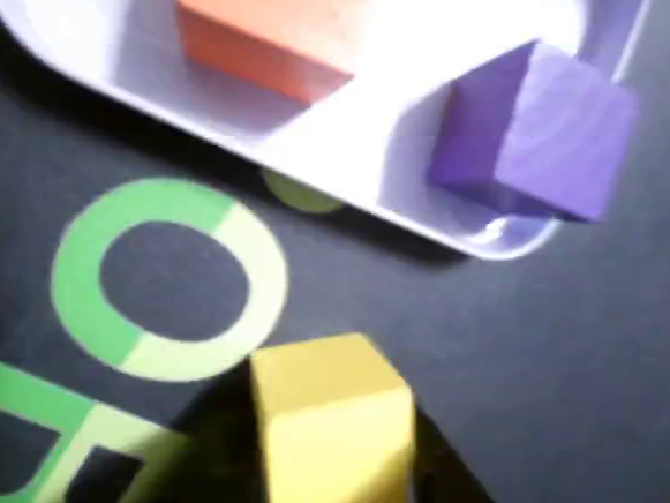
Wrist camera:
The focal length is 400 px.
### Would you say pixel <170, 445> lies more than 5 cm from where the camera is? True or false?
True

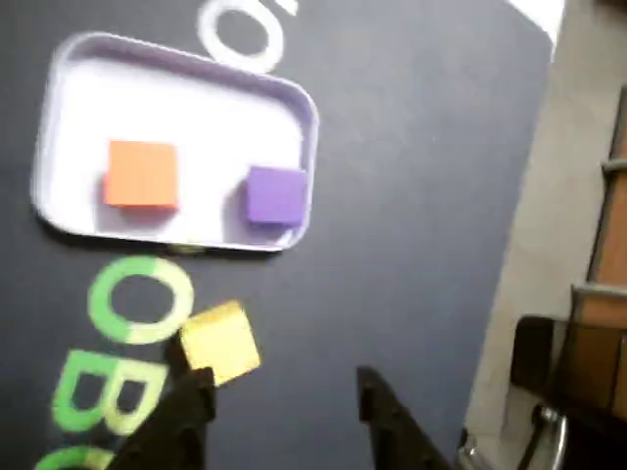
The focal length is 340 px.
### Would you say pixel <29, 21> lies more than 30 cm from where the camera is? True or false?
False

